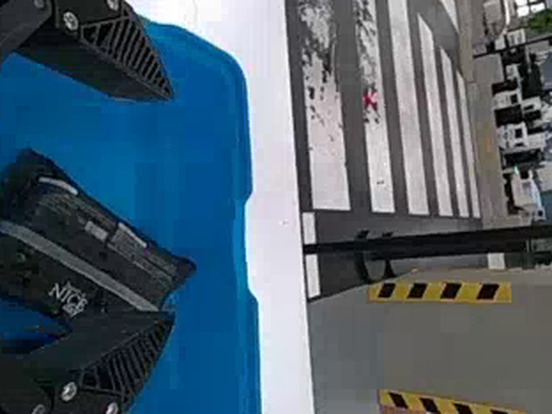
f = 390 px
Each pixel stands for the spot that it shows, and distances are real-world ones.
I want to know how far point 427,225 is from point 506,379.
1.73m

how far behind point 266,234, depth-wise, is point 448,25?
4.65m

5m: is point 370,112 farther than that from the camera? (yes/no)
No

Not the pixel distance, the real one: how far is point 448,25 from point 338,165?
4.20m

Order point 506,379 and point 427,225 by distance to the camera: which is closest?
Point 506,379

Depth to point 393,128, please.
3.01m

How far from the camera would you say point 338,165 is?
2.23m

